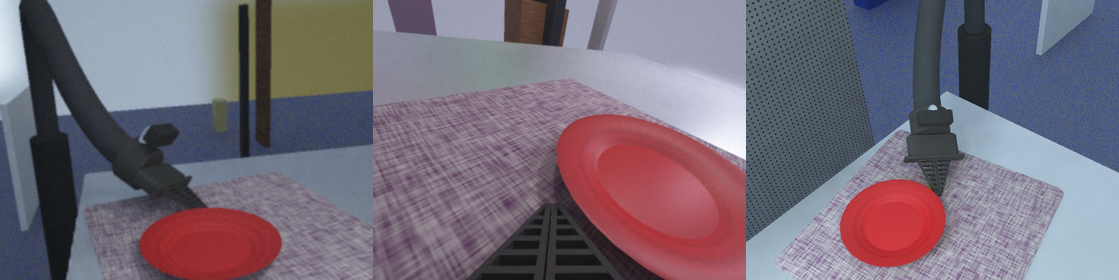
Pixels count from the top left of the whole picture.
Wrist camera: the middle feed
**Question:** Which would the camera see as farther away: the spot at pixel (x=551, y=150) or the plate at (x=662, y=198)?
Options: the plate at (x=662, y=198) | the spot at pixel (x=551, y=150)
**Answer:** the spot at pixel (x=551, y=150)

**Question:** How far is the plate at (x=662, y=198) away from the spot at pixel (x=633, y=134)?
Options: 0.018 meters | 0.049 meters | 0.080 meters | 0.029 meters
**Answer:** 0.080 meters

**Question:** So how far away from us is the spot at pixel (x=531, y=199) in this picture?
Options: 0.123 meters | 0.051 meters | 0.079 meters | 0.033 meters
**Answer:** 0.123 meters

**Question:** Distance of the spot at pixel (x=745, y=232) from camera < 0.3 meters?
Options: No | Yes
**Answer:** Yes

